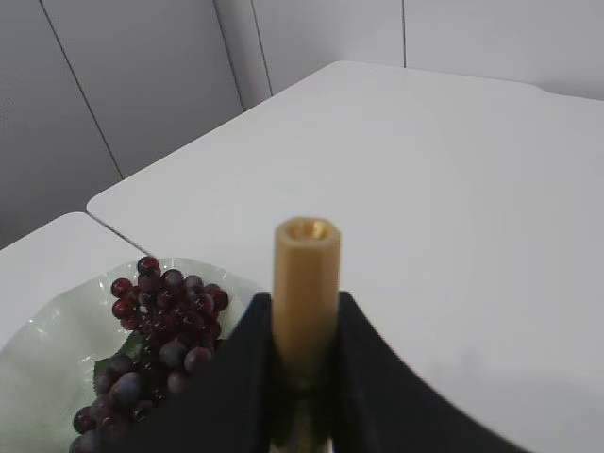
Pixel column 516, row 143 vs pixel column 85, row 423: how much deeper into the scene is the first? 0.277 meters
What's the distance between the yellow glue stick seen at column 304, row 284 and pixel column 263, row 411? 0.024 meters
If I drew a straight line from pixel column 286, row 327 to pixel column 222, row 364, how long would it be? 0.014 meters
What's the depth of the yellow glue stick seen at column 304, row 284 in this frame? 0.087 meters
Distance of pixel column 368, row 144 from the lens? 0.673 meters
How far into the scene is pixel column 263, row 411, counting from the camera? 0.084 meters
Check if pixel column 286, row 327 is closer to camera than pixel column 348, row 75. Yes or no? yes
